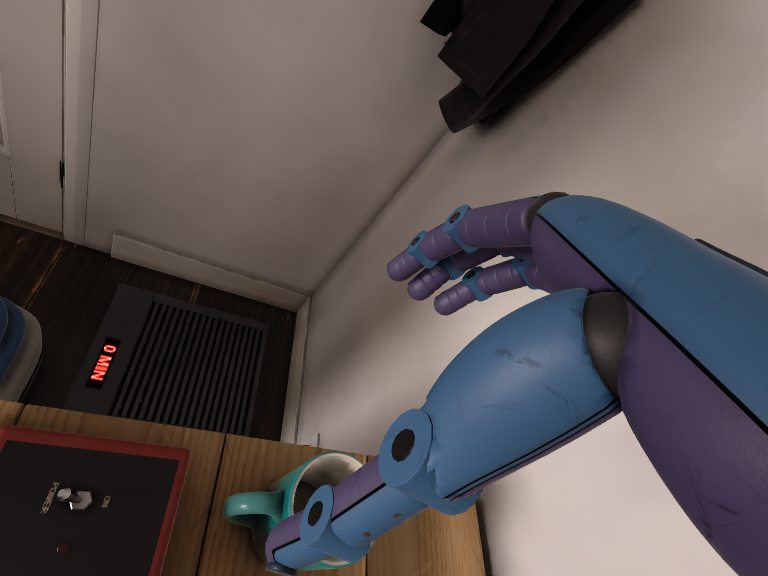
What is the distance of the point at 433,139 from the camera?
0.93 metres

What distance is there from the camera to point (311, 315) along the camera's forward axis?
134.1cm

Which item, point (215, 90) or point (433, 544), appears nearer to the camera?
point (433, 544)

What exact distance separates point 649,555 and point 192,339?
3.752 feet

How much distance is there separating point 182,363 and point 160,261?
34.0 centimetres

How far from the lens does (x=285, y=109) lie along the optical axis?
0.86 metres

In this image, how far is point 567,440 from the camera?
0.09 metres

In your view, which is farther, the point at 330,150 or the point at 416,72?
the point at 330,150

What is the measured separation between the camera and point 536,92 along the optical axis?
2.212 ft

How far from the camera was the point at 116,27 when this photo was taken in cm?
73.2

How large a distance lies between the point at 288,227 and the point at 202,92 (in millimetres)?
397

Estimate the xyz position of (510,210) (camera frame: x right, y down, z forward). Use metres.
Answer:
(0.044, -0.027, 0.142)

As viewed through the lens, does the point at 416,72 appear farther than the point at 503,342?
Yes

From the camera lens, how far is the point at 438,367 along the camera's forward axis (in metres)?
0.67

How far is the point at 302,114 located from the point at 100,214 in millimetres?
645

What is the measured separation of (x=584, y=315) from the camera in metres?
0.08

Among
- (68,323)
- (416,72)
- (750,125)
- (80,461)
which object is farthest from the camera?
(68,323)

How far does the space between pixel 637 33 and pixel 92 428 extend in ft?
2.46

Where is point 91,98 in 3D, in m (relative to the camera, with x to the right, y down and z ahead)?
(-0.601, -0.390, 0.835)

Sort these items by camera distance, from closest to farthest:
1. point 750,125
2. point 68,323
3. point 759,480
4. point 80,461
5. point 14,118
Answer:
point 759,480, point 80,461, point 750,125, point 14,118, point 68,323

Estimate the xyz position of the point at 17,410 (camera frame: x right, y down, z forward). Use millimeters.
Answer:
(-283, 95, 314)

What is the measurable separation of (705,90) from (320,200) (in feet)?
2.66

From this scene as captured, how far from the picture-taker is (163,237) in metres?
1.16
